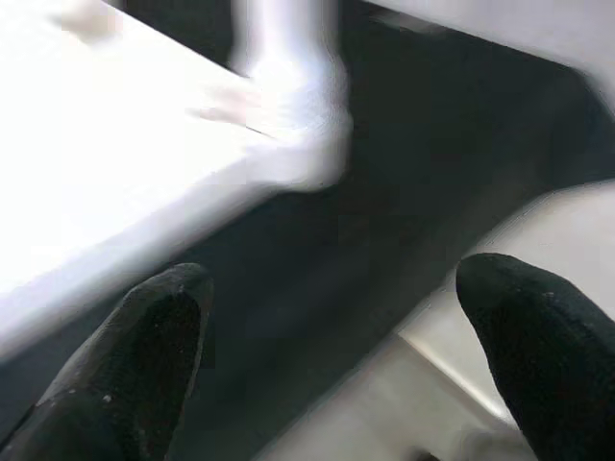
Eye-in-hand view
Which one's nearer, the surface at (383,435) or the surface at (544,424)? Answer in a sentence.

Between the surface at (383,435) and the surface at (544,424), the one closer to the camera is the surface at (544,424).

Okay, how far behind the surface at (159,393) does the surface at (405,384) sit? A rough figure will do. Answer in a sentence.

The extra depth of the surface at (405,384) over the surface at (159,393) is 789 millimeters.

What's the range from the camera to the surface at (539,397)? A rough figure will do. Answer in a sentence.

The surface at (539,397) appears at a camera distance of 71 millimeters.

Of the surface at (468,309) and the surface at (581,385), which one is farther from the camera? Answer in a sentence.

In this photo, of the surface at (581,385) and the surface at (468,309), the more distant one is the surface at (468,309).

